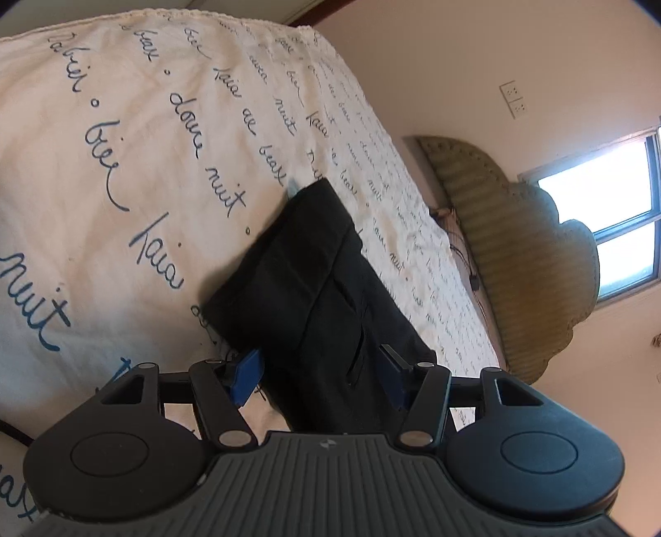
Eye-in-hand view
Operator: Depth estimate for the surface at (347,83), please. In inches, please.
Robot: Somewhere near 19.5 inches.
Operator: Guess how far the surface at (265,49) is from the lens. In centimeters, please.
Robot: It's about 28.2 centimeters away.
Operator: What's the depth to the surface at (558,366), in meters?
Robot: About 1.793 meters from the camera.
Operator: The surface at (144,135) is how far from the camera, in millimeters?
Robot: About 135 millimeters from the camera.
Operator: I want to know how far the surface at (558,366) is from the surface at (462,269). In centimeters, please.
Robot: My estimate is 155.1 centimeters.
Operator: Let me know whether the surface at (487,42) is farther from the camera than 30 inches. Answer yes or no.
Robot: Yes.
